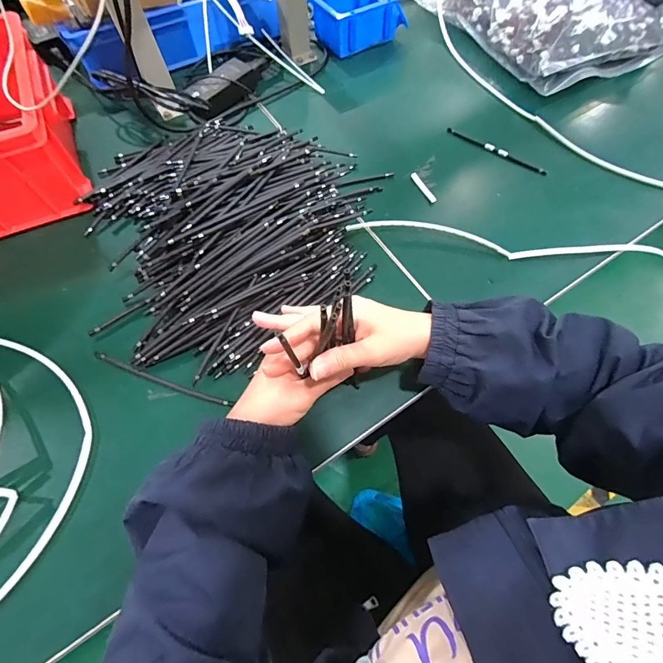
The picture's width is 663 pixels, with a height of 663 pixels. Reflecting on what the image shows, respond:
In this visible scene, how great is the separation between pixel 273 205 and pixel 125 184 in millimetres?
222

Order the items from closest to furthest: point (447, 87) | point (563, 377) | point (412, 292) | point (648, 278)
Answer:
point (563, 377) < point (412, 292) < point (447, 87) < point (648, 278)

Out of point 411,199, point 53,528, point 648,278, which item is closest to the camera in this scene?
point 53,528

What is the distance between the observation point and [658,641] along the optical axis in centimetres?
18.0

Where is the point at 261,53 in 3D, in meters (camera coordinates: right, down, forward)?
(-0.110, -0.448, 0.605)

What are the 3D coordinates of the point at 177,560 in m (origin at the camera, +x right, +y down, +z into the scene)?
(-0.109, 0.161, 0.311)

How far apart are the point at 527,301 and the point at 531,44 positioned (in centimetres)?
51.3

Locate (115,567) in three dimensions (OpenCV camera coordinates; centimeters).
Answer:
(-17.9, 19.4, 36.9)

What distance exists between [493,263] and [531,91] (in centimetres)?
36.1

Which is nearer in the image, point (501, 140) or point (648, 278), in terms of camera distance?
point (501, 140)

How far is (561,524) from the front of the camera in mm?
252

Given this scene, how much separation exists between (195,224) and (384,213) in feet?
0.79

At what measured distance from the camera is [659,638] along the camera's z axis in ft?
0.59

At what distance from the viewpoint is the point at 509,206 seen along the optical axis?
51.7 cm

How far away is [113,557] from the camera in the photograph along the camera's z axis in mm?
371

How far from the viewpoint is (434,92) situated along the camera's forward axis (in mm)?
612

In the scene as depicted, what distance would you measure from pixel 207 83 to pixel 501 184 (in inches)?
18.04

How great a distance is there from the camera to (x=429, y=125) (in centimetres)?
57.8

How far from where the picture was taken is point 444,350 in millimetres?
350

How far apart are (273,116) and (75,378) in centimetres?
44.9

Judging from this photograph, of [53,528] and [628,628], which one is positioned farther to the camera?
[53,528]

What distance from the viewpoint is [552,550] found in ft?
0.80
